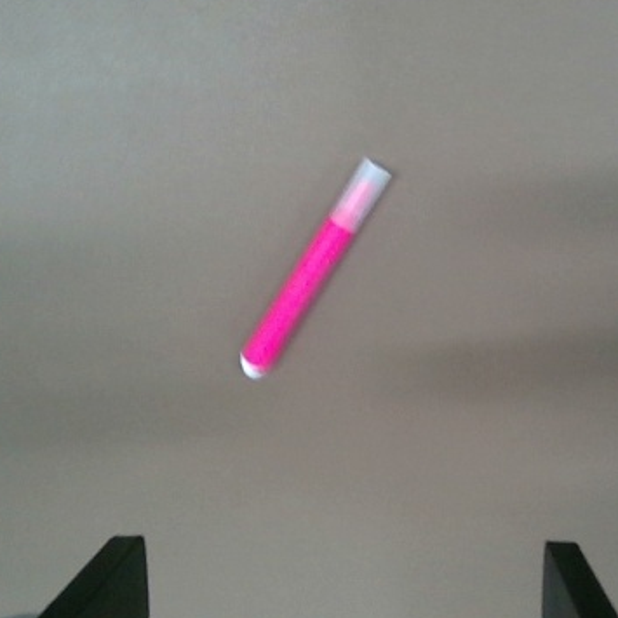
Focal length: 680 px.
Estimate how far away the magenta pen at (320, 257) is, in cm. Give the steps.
Actual span ≈ 13.4 cm
Edge pixels: (247, 375), (378, 166)
Span in pixels = √((378 − 247)² + (375 − 166)²) = 247 px
Depth = focal length × actual span ÷ span in pixels = 680 × 13.4 ÷ 247 = 36.9 cm
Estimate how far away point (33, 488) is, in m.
0.41
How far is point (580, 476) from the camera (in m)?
0.40
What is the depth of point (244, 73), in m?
0.34
